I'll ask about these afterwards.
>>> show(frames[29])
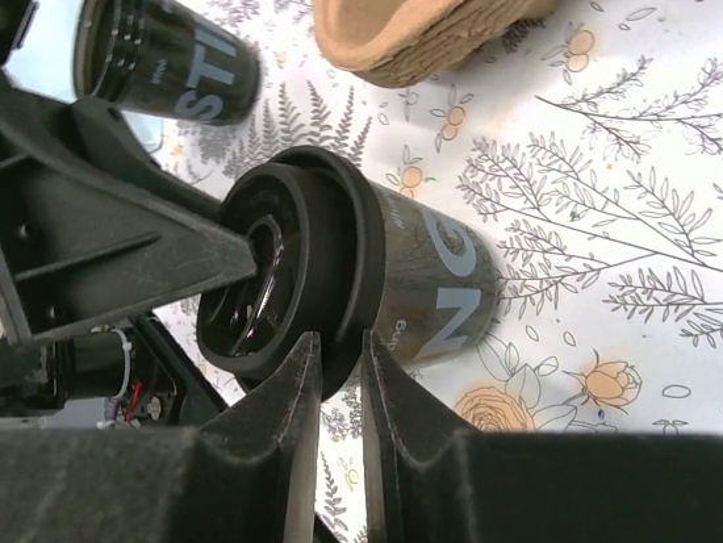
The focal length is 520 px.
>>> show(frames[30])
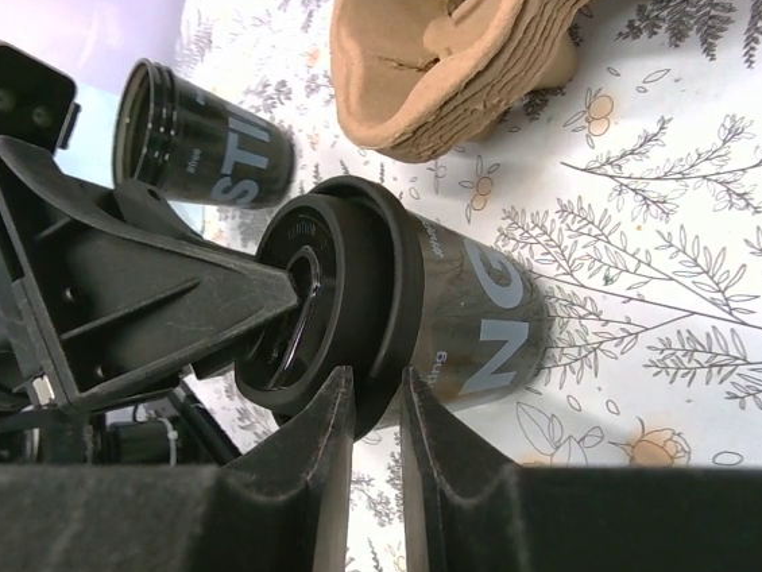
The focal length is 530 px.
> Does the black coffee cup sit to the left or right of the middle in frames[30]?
Left.
